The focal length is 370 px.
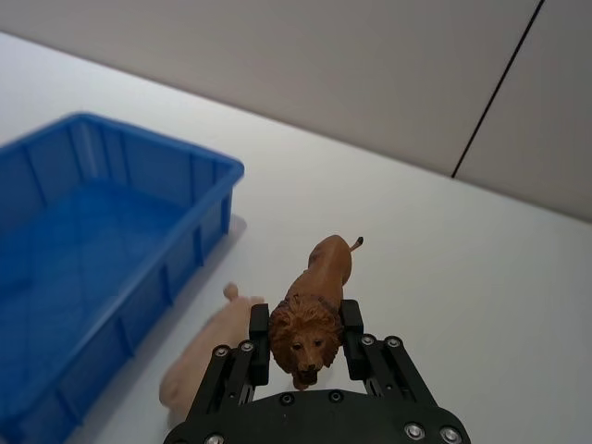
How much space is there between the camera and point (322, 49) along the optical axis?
1.580 ft

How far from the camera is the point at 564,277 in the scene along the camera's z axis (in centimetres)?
38.4

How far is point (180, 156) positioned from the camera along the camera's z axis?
1.102 ft

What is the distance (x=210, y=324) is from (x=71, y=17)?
2.047 feet

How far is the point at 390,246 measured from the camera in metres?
0.384

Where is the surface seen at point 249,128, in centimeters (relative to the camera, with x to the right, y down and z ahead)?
(-6.4, -13.7, 52.9)

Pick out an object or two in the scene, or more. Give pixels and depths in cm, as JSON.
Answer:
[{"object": "lion", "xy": [326, 270], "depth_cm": 18.0}, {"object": "pink doll", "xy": [200, 362], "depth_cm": 20.7}, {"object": "box", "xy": [200, 241], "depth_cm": 29.9}]

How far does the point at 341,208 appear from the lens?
0.421 meters

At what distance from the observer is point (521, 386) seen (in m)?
0.281

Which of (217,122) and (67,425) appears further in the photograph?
(217,122)

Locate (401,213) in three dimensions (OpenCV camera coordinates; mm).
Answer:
(128, -11, 430)

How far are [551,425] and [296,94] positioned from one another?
466 millimetres

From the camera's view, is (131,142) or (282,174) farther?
(282,174)

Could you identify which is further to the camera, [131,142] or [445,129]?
[445,129]

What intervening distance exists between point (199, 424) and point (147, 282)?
14.0cm

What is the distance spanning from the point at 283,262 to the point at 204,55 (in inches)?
14.81

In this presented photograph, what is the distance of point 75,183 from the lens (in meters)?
0.361

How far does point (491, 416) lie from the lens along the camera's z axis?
259mm
